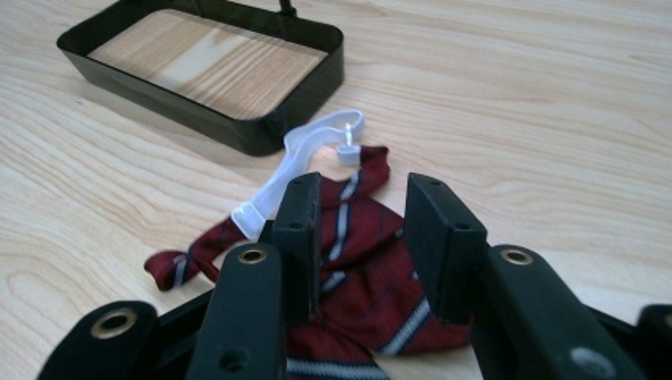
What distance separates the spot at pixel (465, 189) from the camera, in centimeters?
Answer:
17.8 centimeters
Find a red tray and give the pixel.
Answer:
No red tray visible
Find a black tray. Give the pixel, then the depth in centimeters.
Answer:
(262, 132), 18.6 centimeters
